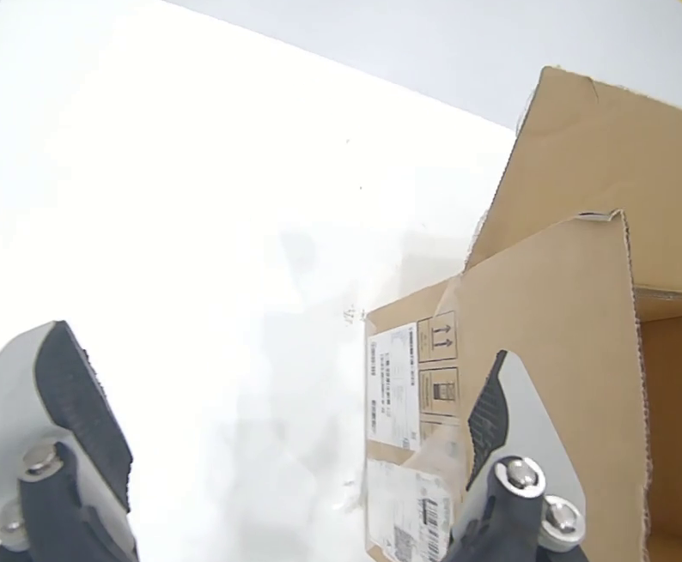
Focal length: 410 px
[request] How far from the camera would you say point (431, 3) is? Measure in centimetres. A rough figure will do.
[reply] Approximately 147cm
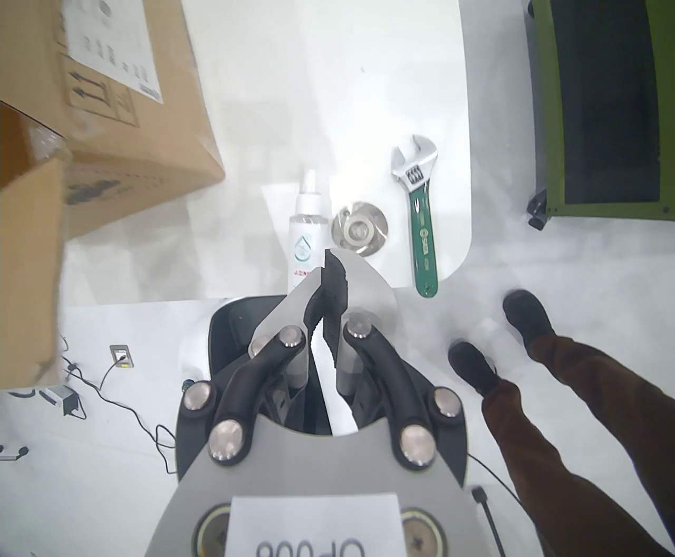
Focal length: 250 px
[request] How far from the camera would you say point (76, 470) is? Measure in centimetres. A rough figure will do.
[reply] Approximately 142cm
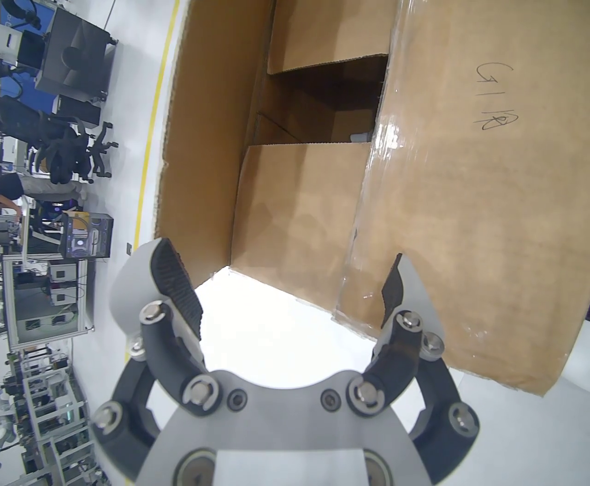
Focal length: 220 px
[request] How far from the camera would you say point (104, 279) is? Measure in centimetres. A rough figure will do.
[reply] Approximately 260cm
